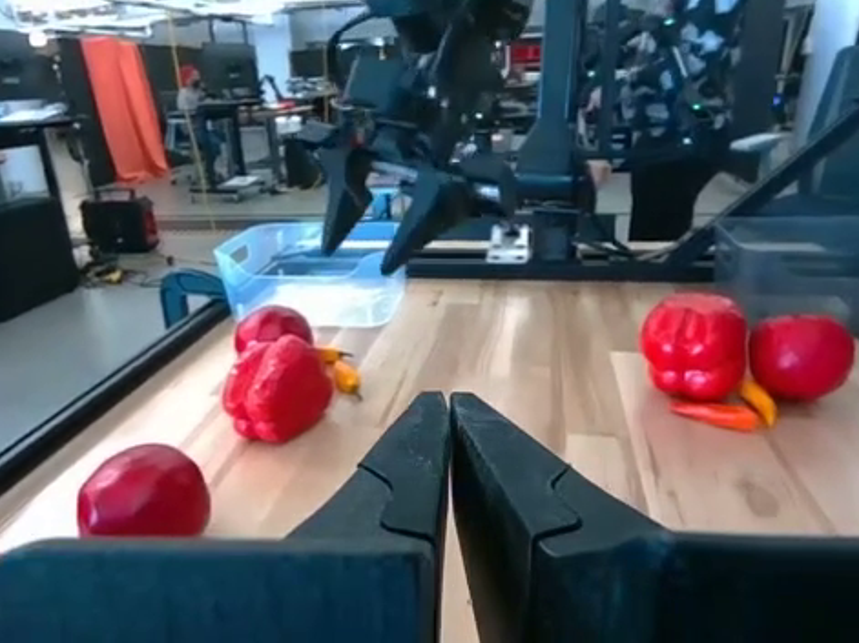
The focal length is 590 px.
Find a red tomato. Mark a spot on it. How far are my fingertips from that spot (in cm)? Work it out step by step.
Where the fingertips would meet: pixel (452, 423), depth ≈ 11.0 cm
Red tomato: pixel (801, 343), depth ≈ 42.7 cm
Ahead = object depth - fingertip depth = 42.7 - 11.0 = 31.7 cm
Right of the fingertips ≈ 28.4 cm
Down from the fingertips ≈ -0.2 cm
Total distance = √(ahead² + right² + down²) = √(31.7² + 28.4² + (-0.2)²) = 42.6 cm
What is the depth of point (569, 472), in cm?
7.4
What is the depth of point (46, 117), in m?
3.692
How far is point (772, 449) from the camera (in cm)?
38.8
